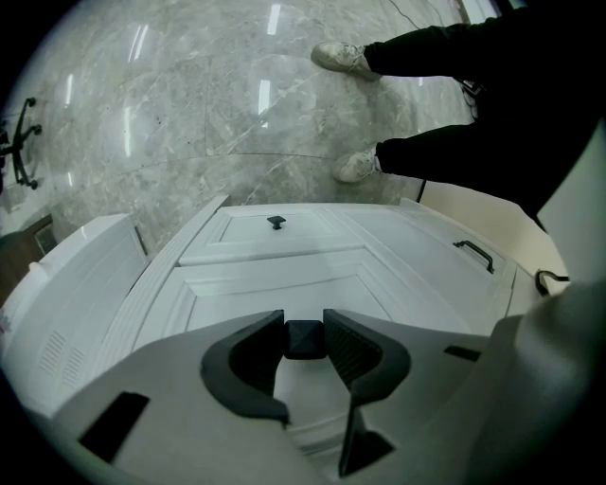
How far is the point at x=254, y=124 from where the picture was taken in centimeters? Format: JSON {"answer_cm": 40.7}
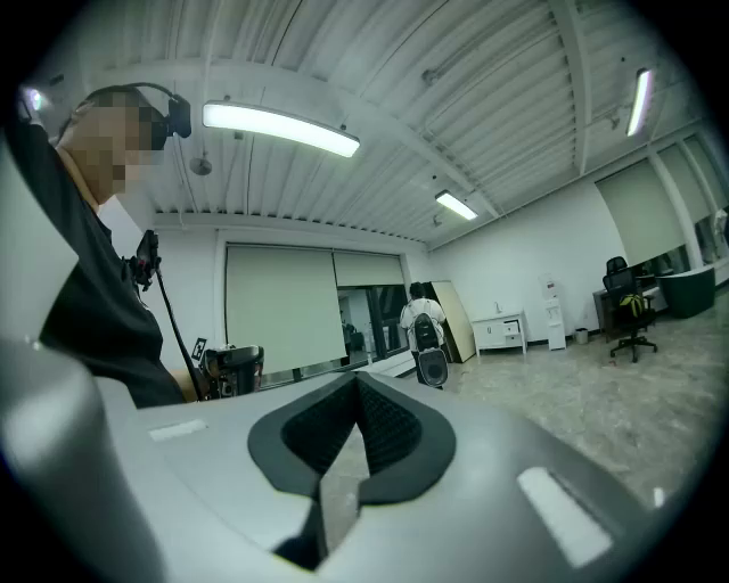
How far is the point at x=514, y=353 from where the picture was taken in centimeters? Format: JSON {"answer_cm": 254.3}
